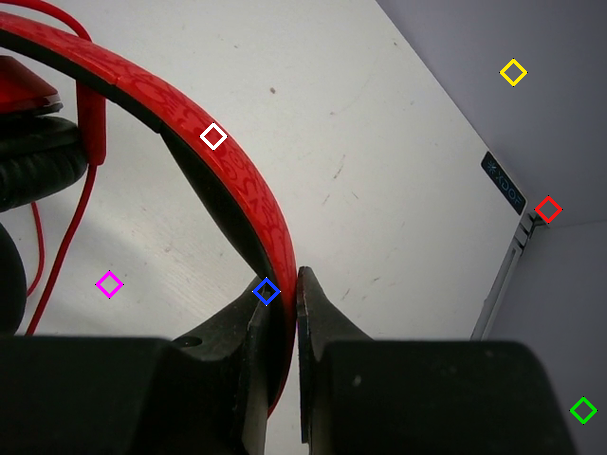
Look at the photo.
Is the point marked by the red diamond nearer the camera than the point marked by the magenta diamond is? Nope.
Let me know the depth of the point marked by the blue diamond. 110 millimetres.
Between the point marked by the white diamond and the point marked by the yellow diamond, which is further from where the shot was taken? The point marked by the yellow diamond.
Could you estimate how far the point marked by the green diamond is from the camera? 398 millimetres.
